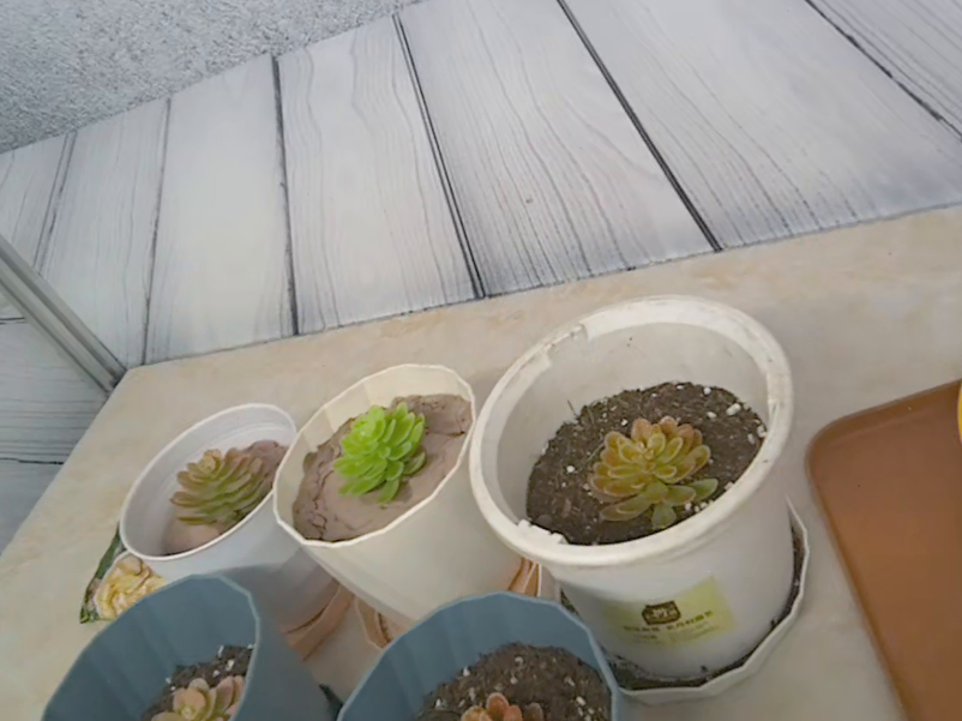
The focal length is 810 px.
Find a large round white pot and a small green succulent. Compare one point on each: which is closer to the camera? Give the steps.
Large round white pot: pixel (677, 595), depth ≈ 38.5 cm
Small green succulent: pixel (382, 455), depth ≈ 46.5 cm
Compare the depths: 38.5 < 46.5
Closer: large round white pot
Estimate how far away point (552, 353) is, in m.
0.449
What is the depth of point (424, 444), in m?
0.465
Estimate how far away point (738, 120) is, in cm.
63.2
